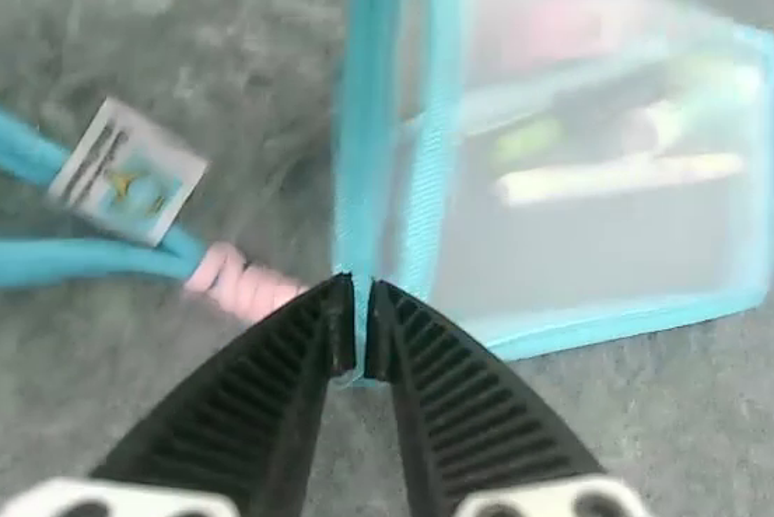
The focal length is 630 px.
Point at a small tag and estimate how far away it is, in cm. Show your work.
Pixel: (132, 174)
Endpoints: (98, 224), (159, 128)
Size in pixels = √((159 - 98)² + (224 - 128)²) = 114 px
Actual size ≈ 3.1 cm
Distance from the camera = focal length · actual size / size in pixels = 630 · 3.1 / 114 = 17.1 cm
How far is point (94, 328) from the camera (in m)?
0.17
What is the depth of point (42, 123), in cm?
16.7
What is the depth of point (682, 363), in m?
0.28
